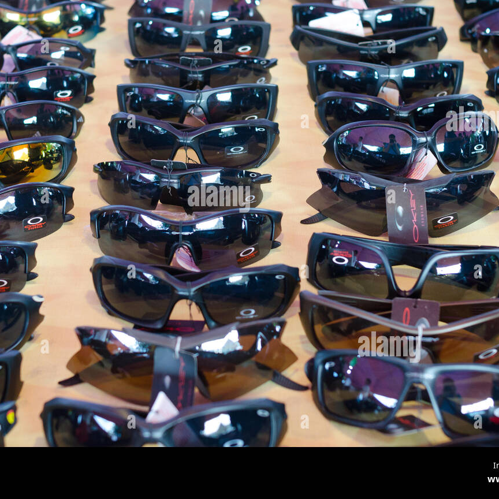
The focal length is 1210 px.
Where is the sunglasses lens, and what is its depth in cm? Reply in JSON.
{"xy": [361, 388], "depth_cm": 79.5}
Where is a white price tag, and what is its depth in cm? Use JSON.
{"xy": [341, 22], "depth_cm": 116.2}
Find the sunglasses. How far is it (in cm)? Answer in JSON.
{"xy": [440, 384], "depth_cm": 78.5}
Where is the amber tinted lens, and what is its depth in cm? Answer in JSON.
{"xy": [29, 163], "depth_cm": 98.8}
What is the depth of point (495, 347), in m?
0.828
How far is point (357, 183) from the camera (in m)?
0.938
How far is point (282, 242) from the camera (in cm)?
94.0
